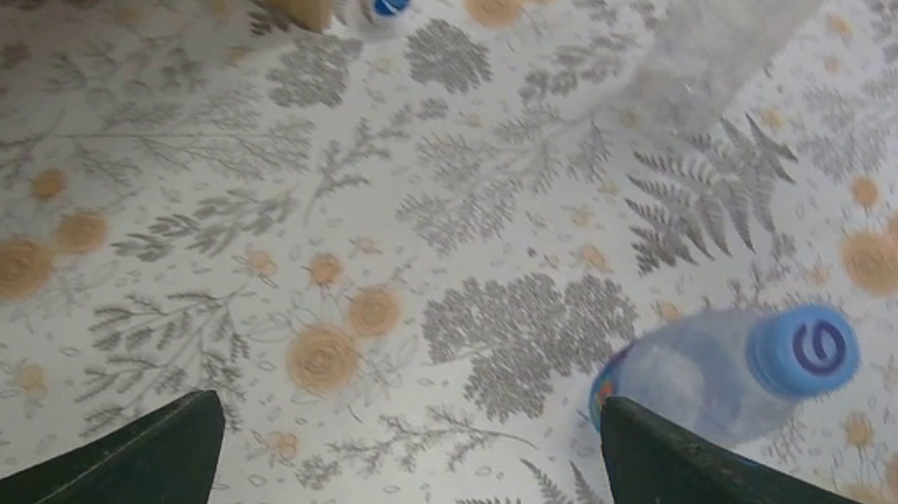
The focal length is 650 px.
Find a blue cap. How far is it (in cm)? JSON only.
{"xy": [804, 354], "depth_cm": 21.7}
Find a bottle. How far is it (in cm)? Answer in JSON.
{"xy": [723, 374], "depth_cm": 24.5}
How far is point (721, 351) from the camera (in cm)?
24.6
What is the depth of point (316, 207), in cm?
39.7
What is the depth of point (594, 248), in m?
0.408
